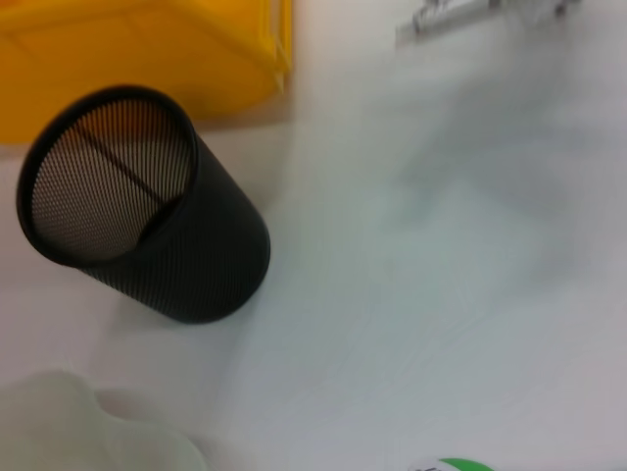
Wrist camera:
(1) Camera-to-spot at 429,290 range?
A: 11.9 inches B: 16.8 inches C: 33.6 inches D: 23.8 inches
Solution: A
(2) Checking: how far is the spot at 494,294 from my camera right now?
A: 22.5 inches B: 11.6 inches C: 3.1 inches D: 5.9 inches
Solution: B
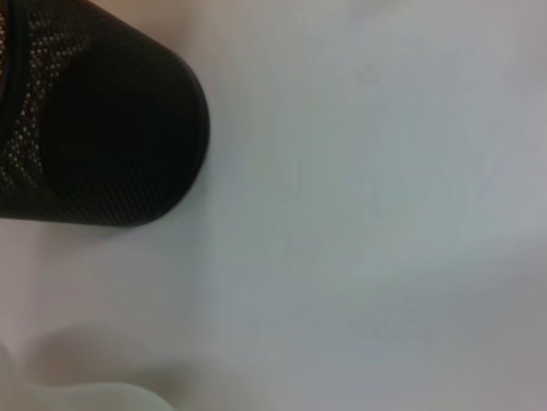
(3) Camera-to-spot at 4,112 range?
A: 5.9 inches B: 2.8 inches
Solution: A
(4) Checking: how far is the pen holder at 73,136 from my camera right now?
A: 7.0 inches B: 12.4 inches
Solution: A
